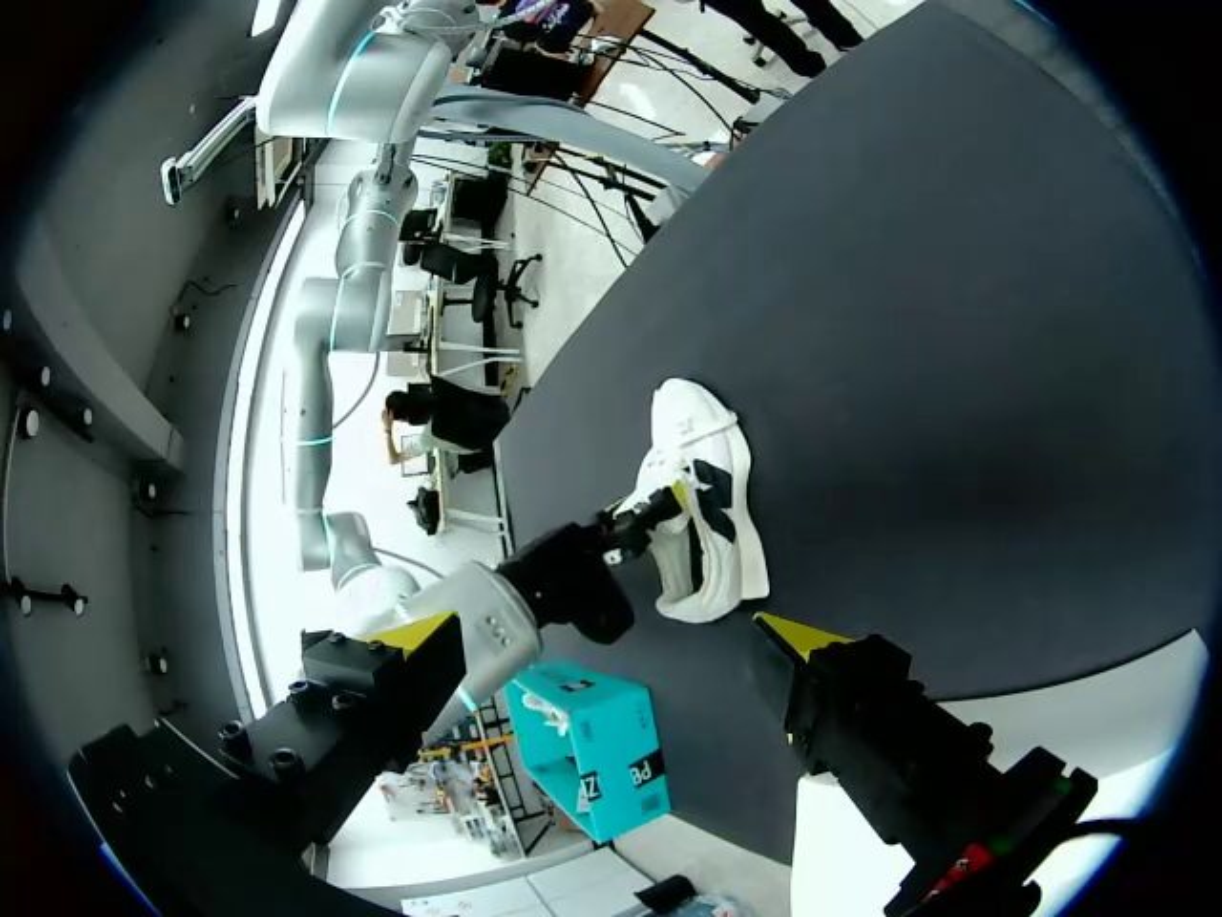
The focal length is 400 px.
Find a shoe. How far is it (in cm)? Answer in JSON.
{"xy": [707, 549], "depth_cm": 40.9}
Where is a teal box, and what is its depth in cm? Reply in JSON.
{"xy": [600, 772], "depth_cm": 52.1}
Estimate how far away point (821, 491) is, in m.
0.360
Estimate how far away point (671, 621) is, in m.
0.567
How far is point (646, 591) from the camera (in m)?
0.619
